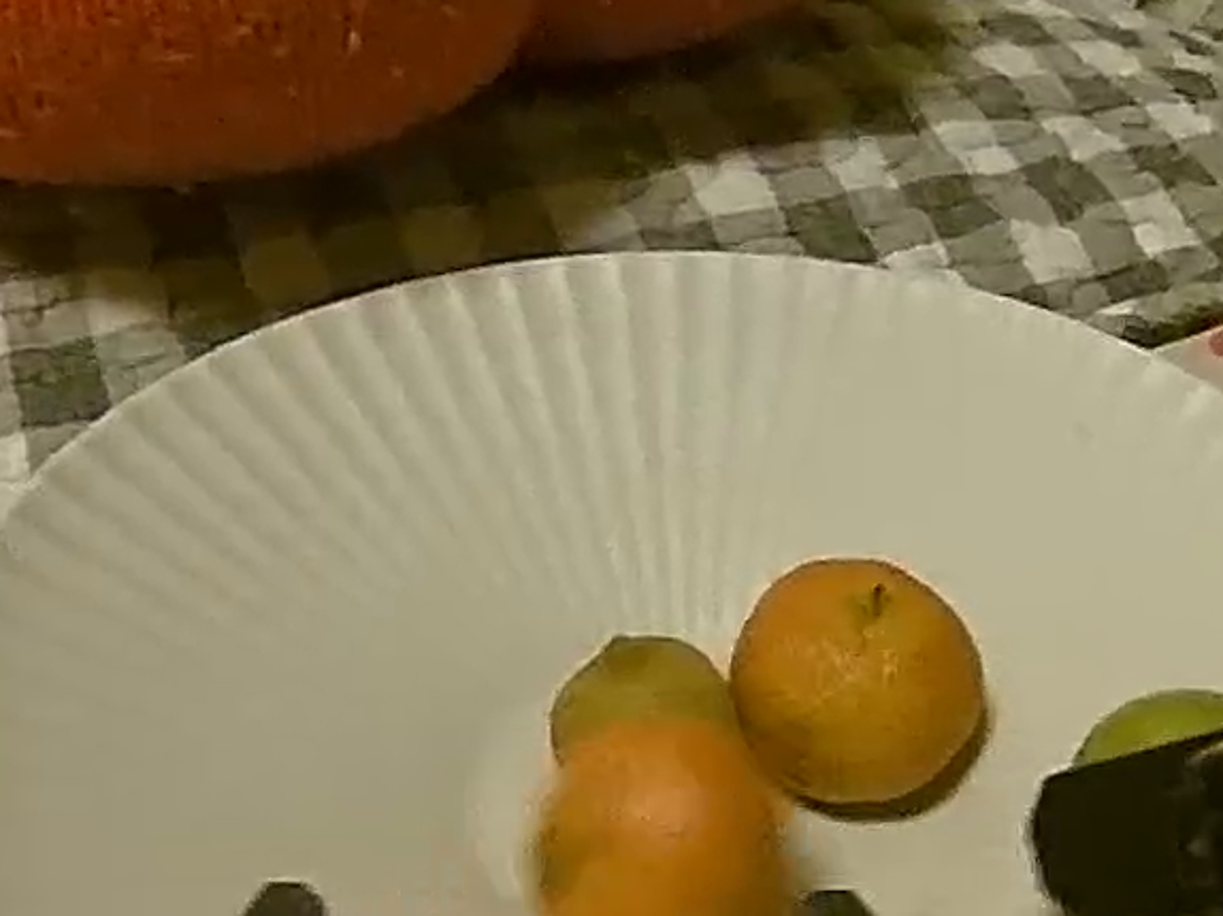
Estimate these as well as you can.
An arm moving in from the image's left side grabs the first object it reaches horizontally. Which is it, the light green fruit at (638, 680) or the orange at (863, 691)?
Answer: The light green fruit.
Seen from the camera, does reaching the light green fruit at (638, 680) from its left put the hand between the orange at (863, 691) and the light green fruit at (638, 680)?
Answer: No.
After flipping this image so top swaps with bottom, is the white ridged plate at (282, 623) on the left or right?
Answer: Left.
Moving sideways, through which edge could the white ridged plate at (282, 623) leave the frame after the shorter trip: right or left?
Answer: Left.
